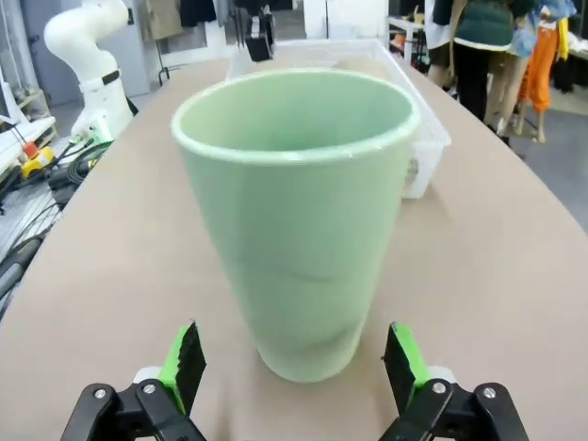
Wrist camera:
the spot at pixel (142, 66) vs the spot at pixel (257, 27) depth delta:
279.9 centimeters.
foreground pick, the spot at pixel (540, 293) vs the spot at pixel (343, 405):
The spot at pixel (343, 405).
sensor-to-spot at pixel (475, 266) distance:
25.2 centimeters.
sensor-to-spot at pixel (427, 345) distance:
20.3 centimeters.
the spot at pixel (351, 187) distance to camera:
9.1 centimeters.
